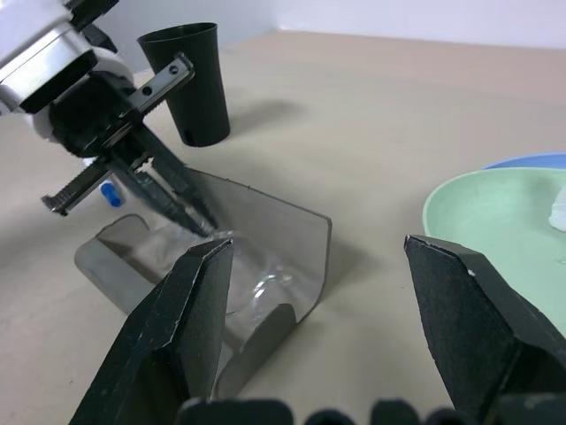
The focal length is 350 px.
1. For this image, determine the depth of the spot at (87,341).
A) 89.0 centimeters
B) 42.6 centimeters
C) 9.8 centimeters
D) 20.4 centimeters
D)
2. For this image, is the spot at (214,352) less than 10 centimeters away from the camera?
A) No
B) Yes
B)
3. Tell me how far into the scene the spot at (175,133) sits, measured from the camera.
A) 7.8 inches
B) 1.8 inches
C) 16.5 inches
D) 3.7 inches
C)
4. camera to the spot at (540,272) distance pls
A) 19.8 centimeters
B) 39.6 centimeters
A)
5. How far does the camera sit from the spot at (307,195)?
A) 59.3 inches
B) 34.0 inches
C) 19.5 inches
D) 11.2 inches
D)
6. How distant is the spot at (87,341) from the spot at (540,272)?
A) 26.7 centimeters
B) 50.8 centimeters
A)
